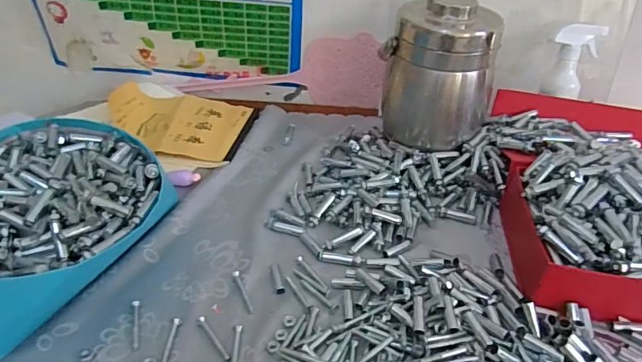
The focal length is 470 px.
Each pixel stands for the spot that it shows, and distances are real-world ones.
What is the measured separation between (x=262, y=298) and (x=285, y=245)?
8.3 cm

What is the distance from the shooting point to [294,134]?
0.792m

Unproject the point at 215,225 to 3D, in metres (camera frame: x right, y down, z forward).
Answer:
(-0.137, 0.058, 0.616)

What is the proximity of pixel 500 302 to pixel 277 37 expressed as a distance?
22.87 inches

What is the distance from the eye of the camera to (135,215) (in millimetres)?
512

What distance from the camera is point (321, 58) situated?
0.863 metres

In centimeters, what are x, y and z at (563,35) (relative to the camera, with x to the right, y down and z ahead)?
(38.6, -23.1, 74.1)

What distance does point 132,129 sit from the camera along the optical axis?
79.0cm

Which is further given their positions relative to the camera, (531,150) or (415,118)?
(415,118)

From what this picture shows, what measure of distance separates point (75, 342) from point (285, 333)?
20.5 centimetres

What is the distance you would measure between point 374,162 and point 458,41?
0.666ft

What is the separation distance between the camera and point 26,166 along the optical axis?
56.4 cm

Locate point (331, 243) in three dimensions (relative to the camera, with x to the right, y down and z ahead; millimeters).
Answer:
(12, 77, 578)

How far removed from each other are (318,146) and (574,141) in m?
0.377

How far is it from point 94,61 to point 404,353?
0.752m

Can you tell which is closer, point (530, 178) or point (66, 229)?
point (66, 229)

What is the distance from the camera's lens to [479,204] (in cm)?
65.7

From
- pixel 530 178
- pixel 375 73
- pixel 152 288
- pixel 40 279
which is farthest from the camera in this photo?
pixel 375 73

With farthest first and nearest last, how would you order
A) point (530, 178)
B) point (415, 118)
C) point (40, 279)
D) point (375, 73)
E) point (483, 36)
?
point (375, 73)
point (415, 118)
point (483, 36)
point (530, 178)
point (40, 279)

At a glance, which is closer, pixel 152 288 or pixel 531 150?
pixel 152 288

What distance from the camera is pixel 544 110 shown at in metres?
0.764

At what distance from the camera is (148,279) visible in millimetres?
537

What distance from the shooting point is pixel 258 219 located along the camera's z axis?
2.041ft
